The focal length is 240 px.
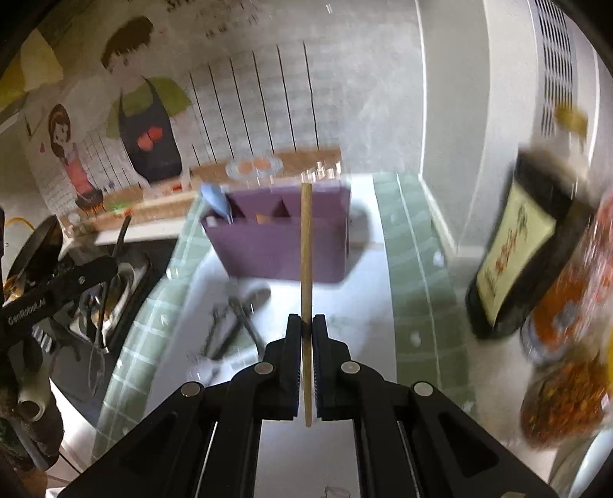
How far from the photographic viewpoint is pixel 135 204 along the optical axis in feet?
1.708

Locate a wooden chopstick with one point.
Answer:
[306,249]

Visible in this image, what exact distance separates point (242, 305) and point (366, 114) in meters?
0.350

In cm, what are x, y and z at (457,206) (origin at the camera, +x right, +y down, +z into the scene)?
(18.8, -5.5, 25.2)

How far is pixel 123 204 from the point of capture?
1.716 feet

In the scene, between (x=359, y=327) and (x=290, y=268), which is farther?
(x=290, y=268)

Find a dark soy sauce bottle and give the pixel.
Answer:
(528, 245)

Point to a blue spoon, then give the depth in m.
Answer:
(215, 196), 0.307 m

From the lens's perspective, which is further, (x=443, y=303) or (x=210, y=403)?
(x=443, y=303)

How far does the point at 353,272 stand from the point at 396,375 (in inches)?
6.03

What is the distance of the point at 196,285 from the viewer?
34.7 cm

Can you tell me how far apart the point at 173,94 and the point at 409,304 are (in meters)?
0.525

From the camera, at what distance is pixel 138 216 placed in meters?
0.533

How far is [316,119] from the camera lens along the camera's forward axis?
35.4 cm

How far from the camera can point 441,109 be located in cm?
24.9

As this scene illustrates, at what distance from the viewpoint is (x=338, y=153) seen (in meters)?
0.392

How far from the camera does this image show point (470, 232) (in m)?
0.234

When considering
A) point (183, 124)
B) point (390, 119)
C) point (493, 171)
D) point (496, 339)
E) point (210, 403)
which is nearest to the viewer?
point (210, 403)

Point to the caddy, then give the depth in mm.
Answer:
(280, 249), 284 mm

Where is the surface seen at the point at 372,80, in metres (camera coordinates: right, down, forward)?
(0.101, -0.264, 0.293)

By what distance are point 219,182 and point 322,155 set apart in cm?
22.0

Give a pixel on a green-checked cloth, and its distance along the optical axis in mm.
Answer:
[416,276], 288 mm
